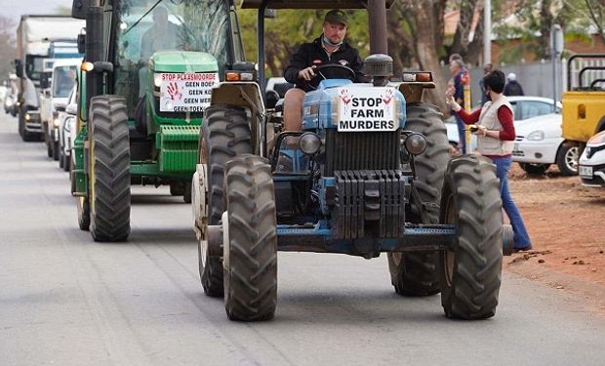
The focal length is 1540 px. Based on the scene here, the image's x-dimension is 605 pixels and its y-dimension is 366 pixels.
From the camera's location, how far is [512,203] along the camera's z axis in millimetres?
15336

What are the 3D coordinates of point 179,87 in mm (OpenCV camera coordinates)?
(-1374, -1064, 17172)

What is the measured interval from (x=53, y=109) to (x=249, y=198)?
90.3 ft

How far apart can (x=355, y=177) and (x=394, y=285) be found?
6.67ft

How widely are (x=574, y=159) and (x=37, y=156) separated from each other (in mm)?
17364

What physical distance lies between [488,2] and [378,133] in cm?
3279

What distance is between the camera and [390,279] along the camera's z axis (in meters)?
13.4

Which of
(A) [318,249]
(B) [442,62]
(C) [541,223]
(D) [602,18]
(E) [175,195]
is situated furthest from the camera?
(B) [442,62]

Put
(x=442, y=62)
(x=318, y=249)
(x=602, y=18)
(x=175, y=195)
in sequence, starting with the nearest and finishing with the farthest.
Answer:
1. (x=318, y=249)
2. (x=175, y=195)
3. (x=602, y=18)
4. (x=442, y=62)

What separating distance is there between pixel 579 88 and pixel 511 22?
38.8 metres

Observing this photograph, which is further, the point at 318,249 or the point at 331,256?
the point at 331,256

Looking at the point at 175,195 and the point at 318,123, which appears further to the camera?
the point at 175,195

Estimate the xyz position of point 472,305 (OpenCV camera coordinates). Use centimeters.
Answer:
(118, 85, 1070)

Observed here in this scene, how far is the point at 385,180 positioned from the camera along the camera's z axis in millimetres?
10625

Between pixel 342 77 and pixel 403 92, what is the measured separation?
0.56 metres

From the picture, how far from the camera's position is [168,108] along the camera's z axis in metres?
17.2

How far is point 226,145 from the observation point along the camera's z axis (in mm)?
12508

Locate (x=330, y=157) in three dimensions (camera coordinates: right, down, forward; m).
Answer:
(0.19, -0.18, 10.80)

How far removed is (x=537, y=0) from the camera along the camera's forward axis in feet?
172

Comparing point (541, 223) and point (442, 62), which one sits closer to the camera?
point (541, 223)

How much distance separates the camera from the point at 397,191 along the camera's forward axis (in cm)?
1062

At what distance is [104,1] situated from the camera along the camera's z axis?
18594 millimetres

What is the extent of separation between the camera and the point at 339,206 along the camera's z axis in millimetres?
10578
